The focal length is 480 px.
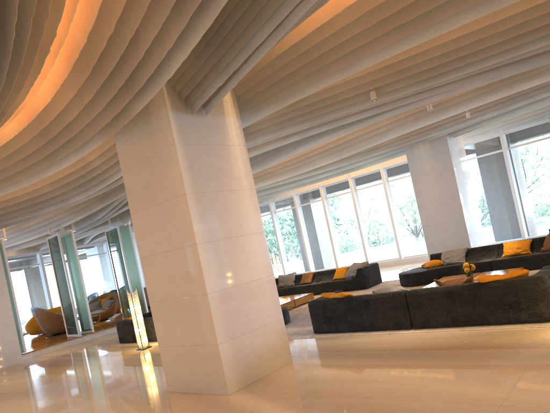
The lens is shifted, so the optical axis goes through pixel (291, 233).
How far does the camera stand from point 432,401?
4.26 metres

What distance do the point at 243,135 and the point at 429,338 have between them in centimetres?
379

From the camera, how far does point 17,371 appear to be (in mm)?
11424

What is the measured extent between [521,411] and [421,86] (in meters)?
5.01

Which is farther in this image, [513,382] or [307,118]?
[307,118]

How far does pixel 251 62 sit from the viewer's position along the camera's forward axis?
4908 mm

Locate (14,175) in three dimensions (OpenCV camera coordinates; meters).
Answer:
(-4.58, -0.97, 7.88)

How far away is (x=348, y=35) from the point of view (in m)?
5.33

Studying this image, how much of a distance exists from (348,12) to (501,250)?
759cm

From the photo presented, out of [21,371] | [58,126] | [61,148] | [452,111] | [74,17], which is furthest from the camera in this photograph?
[21,371]

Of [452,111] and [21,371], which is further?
[21,371]

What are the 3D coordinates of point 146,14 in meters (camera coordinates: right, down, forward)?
(-1.28, -1.94, 4.22)

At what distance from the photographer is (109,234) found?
16462 millimetres

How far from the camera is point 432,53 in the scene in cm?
664

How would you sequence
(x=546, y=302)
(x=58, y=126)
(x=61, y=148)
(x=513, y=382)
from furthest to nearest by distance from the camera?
1. (x=61, y=148)
2. (x=58, y=126)
3. (x=546, y=302)
4. (x=513, y=382)

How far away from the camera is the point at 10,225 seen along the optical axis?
39.0ft

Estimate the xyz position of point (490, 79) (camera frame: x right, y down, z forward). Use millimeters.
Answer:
(3248, -2520, 7768)

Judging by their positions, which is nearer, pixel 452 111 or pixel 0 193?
pixel 0 193

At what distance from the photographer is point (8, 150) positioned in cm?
713

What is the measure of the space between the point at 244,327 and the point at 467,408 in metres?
3.02

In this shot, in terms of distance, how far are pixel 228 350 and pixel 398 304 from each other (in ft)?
8.81

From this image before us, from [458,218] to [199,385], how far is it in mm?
9292

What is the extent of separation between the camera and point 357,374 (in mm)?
5525
